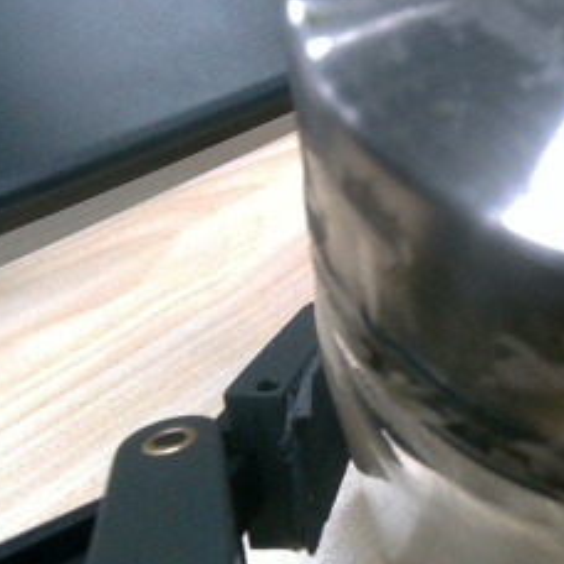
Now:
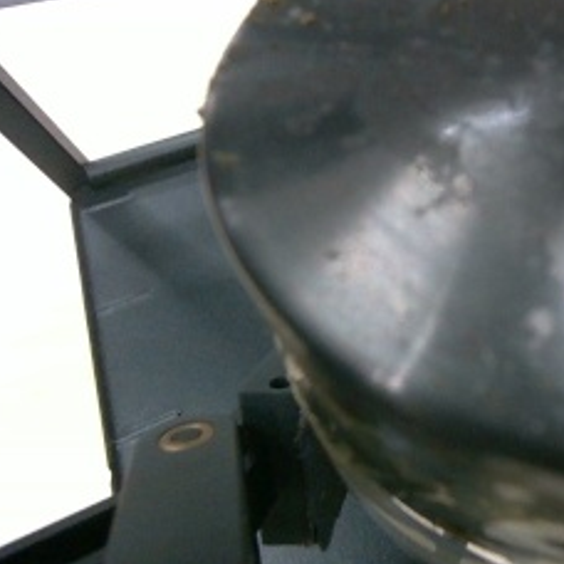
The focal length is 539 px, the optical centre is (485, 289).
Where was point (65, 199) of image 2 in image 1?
out of view
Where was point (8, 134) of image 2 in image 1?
out of view
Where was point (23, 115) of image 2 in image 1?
out of view
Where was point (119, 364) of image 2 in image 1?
out of view
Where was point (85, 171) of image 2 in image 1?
out of view
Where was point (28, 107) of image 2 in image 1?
out of view
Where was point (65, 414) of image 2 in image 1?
out of view
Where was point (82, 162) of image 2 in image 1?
out of view
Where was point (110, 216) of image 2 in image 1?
out of view
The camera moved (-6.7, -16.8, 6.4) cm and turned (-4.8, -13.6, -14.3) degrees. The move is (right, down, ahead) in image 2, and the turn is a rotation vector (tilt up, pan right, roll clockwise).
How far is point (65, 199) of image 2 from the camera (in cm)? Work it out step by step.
Same point in image 1: out of view, so can't triangulate
Depth ≈ 17.4 cm
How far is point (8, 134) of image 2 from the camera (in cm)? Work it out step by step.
Same point in image 1: out of view, so can't triangulate
Depth ≈ 14.8 cm
